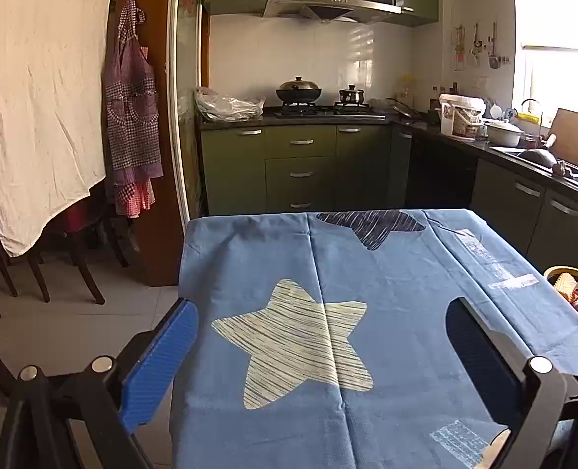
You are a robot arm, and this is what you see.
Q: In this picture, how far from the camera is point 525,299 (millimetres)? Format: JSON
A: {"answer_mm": 378}
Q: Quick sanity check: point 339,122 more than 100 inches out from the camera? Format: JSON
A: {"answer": false}
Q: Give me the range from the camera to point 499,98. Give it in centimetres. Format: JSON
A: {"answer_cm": 142.6}
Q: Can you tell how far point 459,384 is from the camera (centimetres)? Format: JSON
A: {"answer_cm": 27.5}
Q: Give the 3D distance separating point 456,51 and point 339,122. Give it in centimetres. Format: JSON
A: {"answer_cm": 111.7}
